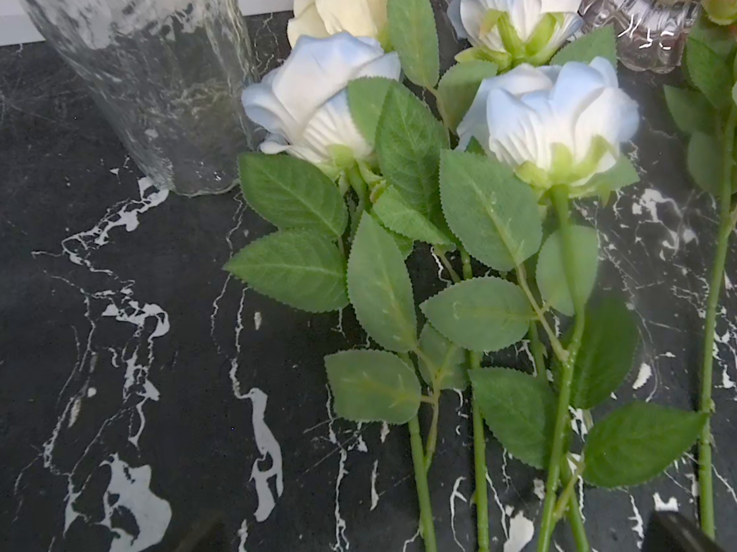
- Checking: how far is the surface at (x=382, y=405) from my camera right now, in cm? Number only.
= 19.9
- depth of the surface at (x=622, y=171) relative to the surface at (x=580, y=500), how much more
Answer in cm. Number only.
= 3.7
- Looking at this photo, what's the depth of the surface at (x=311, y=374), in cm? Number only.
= 21.7
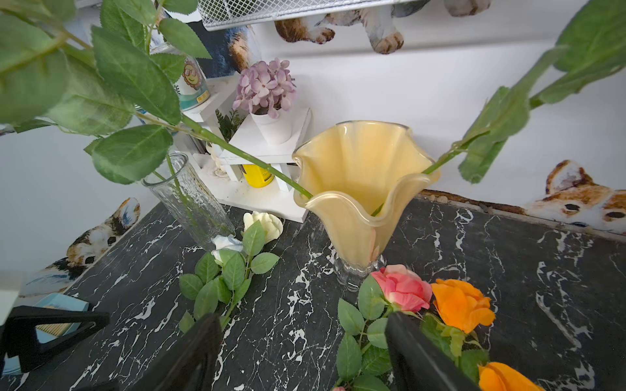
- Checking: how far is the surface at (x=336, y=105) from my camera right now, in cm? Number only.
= 44.8
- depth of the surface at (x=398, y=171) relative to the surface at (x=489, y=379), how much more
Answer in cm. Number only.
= 18.9
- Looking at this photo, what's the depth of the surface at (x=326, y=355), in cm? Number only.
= 31.5
